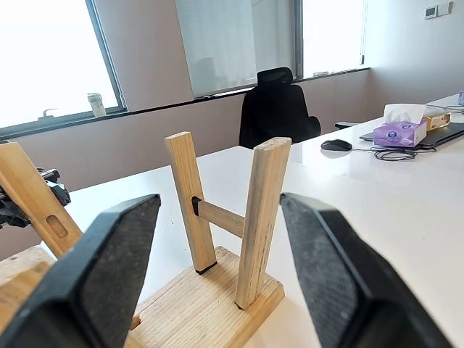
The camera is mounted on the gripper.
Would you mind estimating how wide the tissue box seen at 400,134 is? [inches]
3.0in
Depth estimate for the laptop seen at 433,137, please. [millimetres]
714mm
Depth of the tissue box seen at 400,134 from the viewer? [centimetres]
68.4cm
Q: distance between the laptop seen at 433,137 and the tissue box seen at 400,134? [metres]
0.140m
